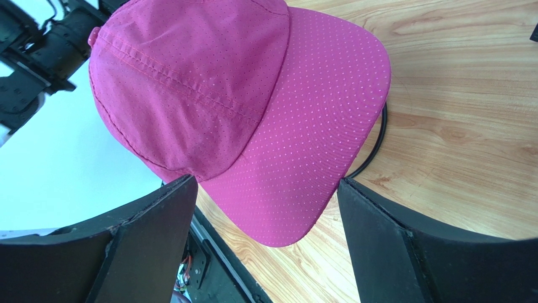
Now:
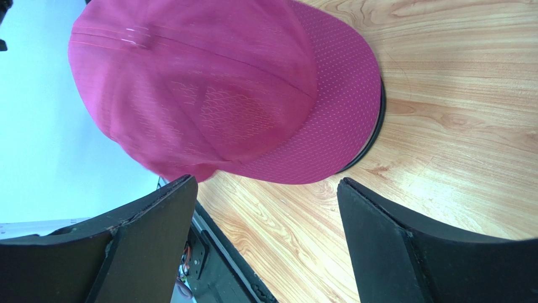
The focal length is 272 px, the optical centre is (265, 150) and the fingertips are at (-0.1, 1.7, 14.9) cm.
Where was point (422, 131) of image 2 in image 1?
[422, 144]
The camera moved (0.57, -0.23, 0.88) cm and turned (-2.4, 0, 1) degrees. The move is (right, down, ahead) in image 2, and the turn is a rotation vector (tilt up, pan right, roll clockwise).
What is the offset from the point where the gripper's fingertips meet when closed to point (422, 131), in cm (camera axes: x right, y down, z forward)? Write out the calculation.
In image 1: (422, 144)
Lens distortion: small
Corrected for the turn = (422, 144) rotated by (2.4, 0, -1) degrees = (422, 130)
Disparity in y = 130 - 131 = -1 px, too small to triangulate
Depth by eye ≈ 23.3 cm
Right of the camera ≈ 13.6 cm
Down from the camera ≈ -1.6 cm
From the fingertips = (right, down, depth) - fingertips = (13.6, -1.6, 23.3) - (-0.1, 1.7, 14.9) = (13.7, -3.3, 8.4) cm
Between the fingers? no
